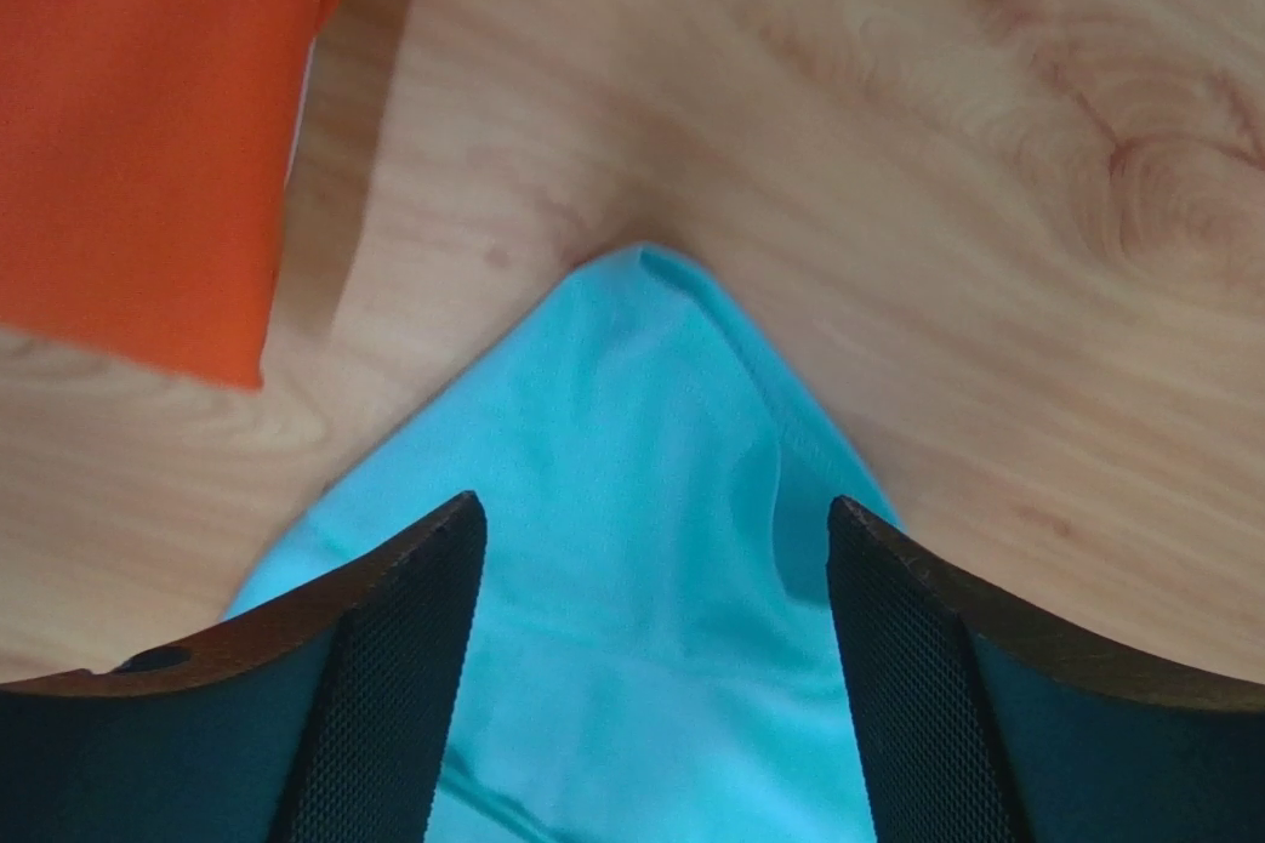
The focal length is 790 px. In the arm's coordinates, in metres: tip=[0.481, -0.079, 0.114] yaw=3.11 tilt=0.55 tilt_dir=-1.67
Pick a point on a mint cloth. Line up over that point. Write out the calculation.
Mint cloth: pixel (644, 446)
Where the gripper would land: (644, 377)
Gap right in the image ≈ 0.000 m
Gap up in the image ≈ -0.023 m
Image right, in the arm's axes = (cos(yaw), sin(yaw)) = (cos(3.11), sin(3.11)) = (-1.000, 0.032)
Image up, in the arm's axes = (-sin(yaw), cos(yaw)) = (-0.032, -1.000)
Move = gap right * image right + gap up * image up = 0.000 * (-1.000, 0.032) + (-0.023) * (-0.032, -1.000) = (0.001, 0.023) m
Target = tip + move = (0.481, -0.079) + (0.001, 0.023) = (0.482, -0.056) m
Distance to move = sqrt(0.001^2 + 0.023^2) = 0.023 m
Lined up before the move (within 0.02 m)? 0.023 >= 0.02, so no
